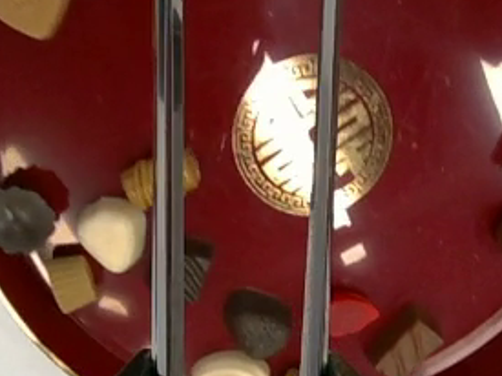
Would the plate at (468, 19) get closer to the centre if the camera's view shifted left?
No.

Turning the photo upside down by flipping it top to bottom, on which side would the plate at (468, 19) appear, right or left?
Right.

